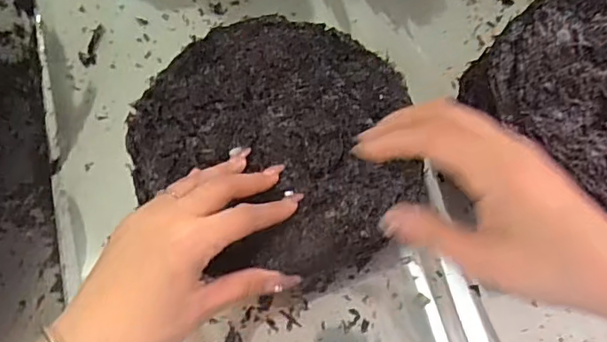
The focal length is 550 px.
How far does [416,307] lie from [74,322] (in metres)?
0.27

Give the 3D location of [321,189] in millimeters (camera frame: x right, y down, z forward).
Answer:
(13, 13, 393)

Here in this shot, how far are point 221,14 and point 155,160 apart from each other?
8.30 inches

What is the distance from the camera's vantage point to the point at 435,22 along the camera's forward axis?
54.3cm

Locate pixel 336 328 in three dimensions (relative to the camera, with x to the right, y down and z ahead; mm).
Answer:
(27, 129, 456)

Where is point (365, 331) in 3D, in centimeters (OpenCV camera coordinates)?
(5.1, 13.2, 45.5)

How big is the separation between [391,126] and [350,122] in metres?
0.10

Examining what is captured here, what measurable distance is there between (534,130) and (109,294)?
290 mm

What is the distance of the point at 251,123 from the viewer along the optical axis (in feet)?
1.38

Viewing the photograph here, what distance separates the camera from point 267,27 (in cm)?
44.1

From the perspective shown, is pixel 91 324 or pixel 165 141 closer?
pixel 91 324

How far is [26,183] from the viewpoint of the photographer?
1.681 feet

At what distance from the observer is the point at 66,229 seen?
490 mm

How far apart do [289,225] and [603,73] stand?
0.818 feet

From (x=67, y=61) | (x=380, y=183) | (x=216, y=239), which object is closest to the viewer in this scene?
(x=216, y=239)

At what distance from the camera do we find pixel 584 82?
0.39 meters

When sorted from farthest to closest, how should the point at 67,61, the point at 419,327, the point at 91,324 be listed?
the point at 67,61 > the point at 419,327 > the point at 91,324

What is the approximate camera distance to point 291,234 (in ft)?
1.21

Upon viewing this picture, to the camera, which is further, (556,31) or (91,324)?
(556,31)

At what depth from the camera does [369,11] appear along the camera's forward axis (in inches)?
21.30

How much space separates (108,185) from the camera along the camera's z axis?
1.615 feet

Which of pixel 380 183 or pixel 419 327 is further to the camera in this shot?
pixel 419 327

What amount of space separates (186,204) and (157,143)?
9.3cm
